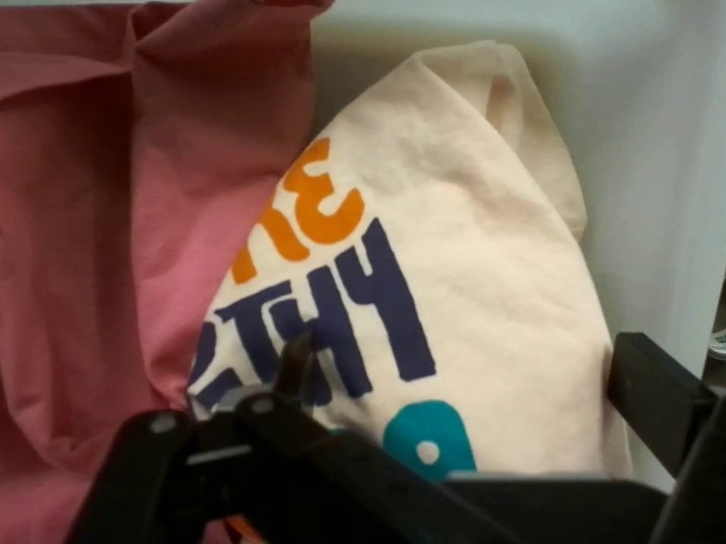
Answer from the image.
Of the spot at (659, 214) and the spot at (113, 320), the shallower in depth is the spot at (659, 214).
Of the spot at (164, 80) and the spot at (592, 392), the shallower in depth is the spot at (592, 392).
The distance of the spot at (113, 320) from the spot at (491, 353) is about fifteen centimetres.
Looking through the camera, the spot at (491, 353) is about fifteen centimetres away.
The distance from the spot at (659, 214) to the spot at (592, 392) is six centimetres.
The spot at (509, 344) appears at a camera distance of sixteen centimetres.
